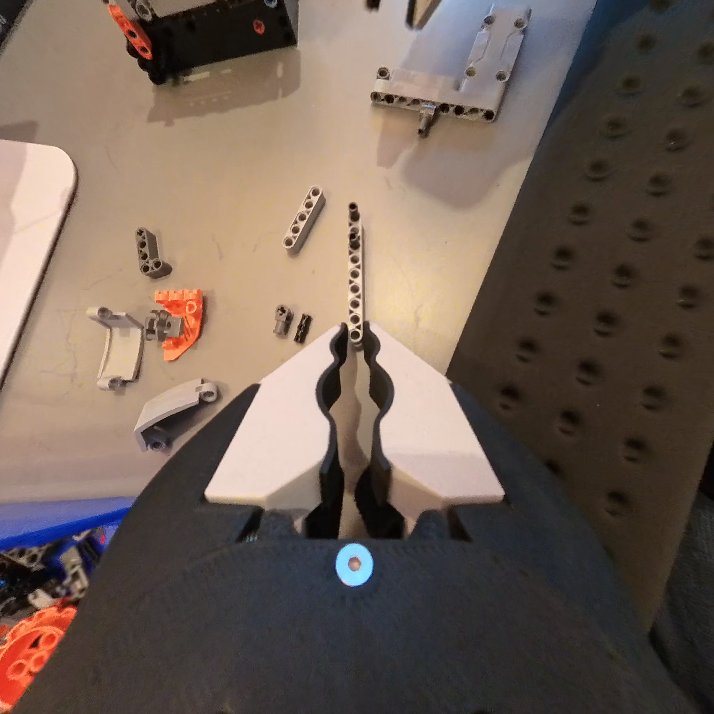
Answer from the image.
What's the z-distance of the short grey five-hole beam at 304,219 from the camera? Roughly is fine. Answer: 17 centimetres
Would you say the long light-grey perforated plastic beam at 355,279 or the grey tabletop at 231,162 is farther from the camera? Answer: the grey tabletop
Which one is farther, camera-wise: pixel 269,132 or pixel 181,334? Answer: pixel 269,132
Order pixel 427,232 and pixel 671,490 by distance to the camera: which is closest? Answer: pixel 671,490
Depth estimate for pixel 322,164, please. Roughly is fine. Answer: 18 centimetres
